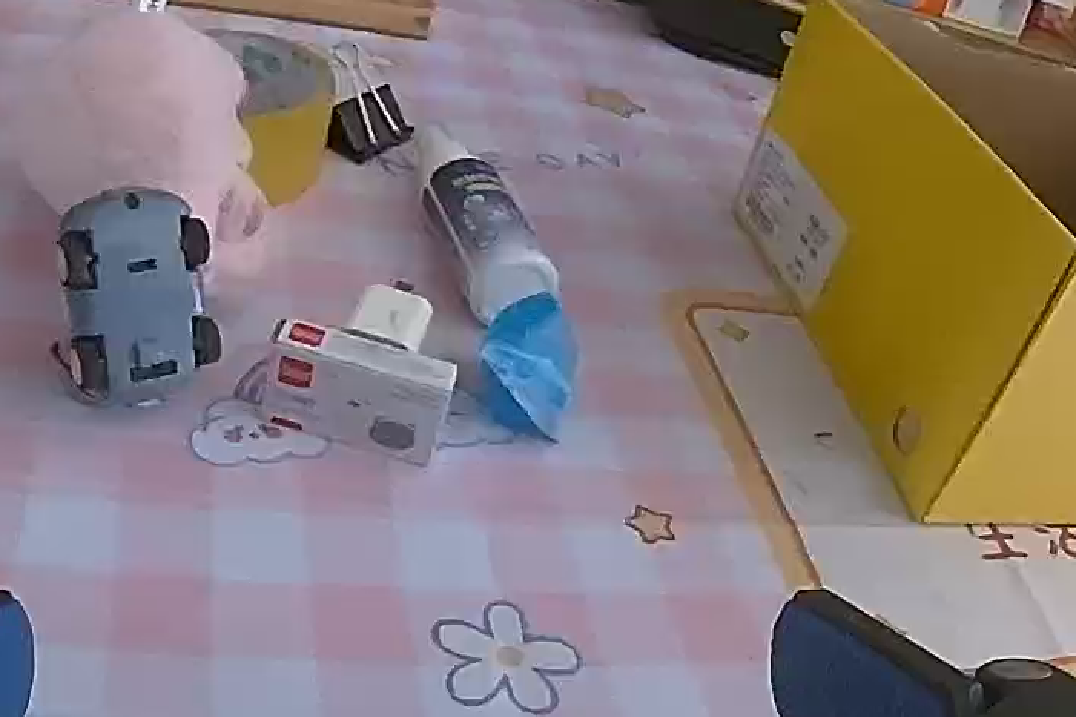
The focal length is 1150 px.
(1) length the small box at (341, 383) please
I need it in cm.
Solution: 5.5 centimeters
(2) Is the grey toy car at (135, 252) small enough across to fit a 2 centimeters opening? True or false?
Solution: false
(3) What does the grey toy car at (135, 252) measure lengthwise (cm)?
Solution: 6.1 centimeters
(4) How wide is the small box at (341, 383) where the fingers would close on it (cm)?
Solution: 3.4 centimeters
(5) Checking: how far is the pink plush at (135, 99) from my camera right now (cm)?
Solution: 35.5 centimeters
